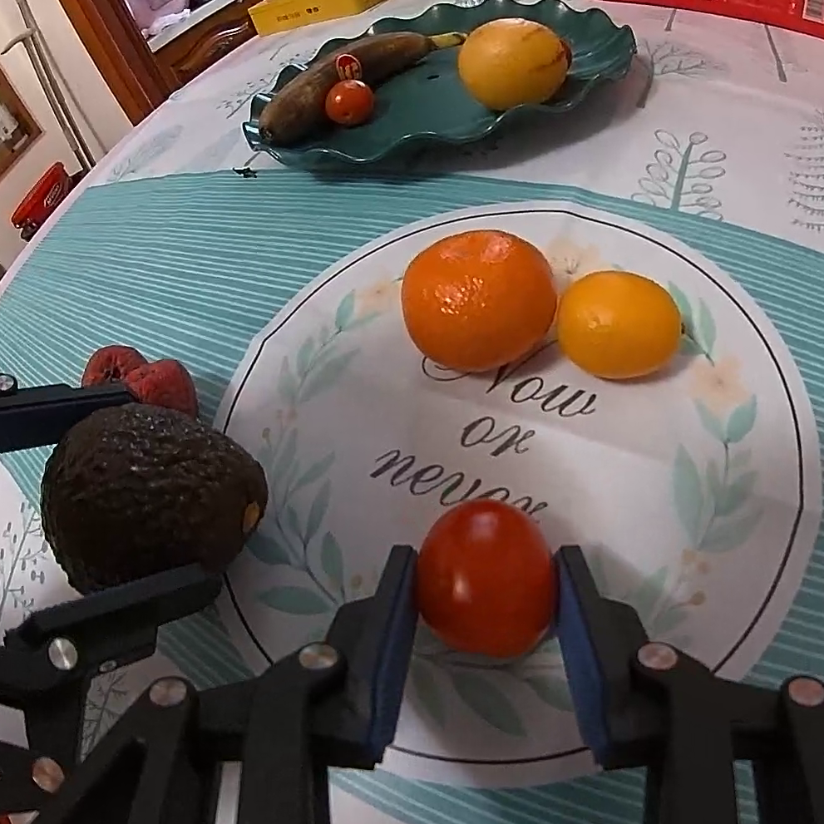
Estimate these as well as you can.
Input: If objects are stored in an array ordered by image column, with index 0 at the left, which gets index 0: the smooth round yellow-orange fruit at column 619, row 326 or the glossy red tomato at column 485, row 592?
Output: The glossy red tomato
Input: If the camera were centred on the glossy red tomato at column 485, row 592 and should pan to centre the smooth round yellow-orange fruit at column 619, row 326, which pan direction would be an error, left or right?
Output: Left
